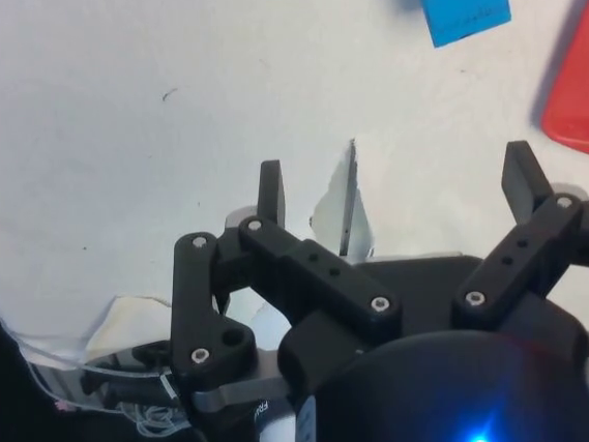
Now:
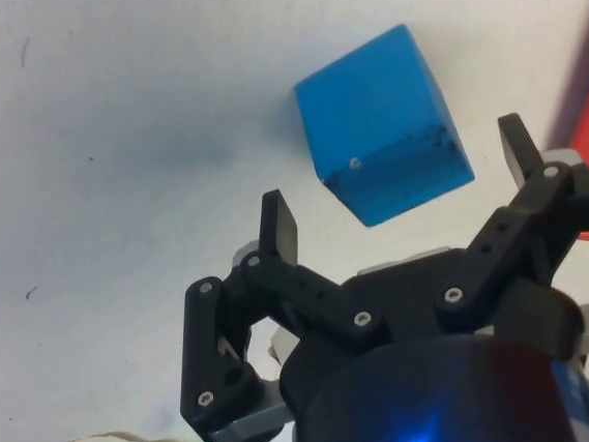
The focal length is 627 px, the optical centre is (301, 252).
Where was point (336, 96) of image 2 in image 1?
out of view
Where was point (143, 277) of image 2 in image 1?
[247, 105]
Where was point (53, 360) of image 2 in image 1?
[148, 182]
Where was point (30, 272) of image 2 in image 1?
[176, 73]
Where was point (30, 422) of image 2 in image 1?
[97, 260]
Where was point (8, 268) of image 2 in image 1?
[164, 63]
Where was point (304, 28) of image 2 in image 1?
out of view
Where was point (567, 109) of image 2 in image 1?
[571, 19]
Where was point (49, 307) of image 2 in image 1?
[172, 116]
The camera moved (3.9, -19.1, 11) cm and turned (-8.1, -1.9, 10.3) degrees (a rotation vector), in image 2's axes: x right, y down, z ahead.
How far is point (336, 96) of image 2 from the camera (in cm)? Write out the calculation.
Same point in image 1: out of view, so can't triangulate
Estimated depth ~ 24.2 cm
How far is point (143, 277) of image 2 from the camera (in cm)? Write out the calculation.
Same point in image 1: (247, 105)
Lens distortion: small
Corrected for the turn = (247, 105) rotated by (8.1, 1.9, -10.3) degrees = (231, 20)
Disparity in y = 20 - 277 = -257 px
Pixels from centre = 20 - 252 = -232 px
Depth = (focal length * move down - pixels from centre * move ahead) / disparity = (627 * (-19.1) - (-232) * 11) / (-257) = (-11975.7 - (-2552)) / (-257) = -9423.7 / (-257) = 36.7 cm
